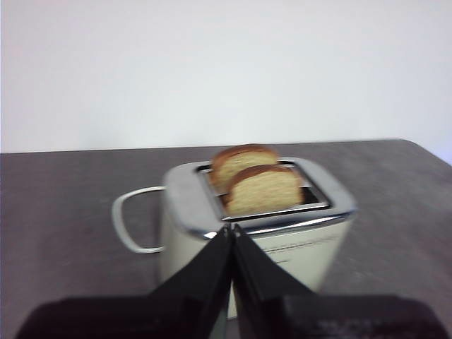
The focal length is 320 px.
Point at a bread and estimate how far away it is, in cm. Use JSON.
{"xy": [261, 188], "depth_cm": 38.7}
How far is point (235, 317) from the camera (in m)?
0.454
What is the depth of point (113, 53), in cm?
68.2
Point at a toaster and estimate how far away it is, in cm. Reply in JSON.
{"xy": [301, 236], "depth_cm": 39.0}
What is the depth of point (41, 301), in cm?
44.1
